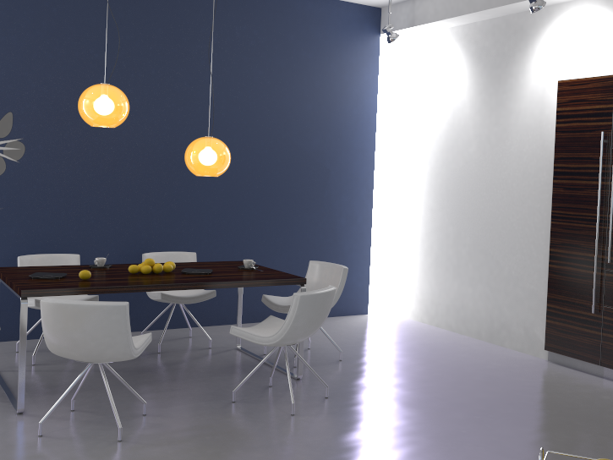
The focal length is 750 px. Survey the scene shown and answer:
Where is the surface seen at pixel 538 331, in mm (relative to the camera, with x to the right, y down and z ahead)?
(2113, 920, 6833)

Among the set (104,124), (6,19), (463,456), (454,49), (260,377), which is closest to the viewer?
(463,456)

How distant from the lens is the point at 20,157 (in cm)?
662

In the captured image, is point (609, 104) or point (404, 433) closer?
point (404, 433)

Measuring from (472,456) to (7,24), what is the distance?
5132 millimetres

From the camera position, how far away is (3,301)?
6661mm

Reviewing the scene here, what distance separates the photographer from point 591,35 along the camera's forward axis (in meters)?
6.27

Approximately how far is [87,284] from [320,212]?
360 centimetres

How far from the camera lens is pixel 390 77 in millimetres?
8754

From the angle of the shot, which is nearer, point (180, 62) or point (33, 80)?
point (33, 80)

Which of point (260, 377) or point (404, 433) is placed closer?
point (404, 433)

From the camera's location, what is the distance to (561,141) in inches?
256

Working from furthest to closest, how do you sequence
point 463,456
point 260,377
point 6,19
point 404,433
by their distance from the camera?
point 6,19, point 260,377, point 404,433, point 463,456

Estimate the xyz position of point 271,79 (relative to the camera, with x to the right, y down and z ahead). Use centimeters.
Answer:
(-36, -157, 777)

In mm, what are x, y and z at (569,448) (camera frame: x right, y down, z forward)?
(1579, 1310, 4526)

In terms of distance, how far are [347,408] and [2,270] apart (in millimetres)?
2695

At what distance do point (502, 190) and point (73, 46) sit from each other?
4.22 meters

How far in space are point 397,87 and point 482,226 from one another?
6.97 feet

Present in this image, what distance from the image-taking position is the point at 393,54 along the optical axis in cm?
869

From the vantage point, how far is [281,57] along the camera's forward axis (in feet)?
25.6

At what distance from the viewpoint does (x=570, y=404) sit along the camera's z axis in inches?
213

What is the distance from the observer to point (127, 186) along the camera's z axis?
280 inches

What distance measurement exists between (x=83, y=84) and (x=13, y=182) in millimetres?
1073
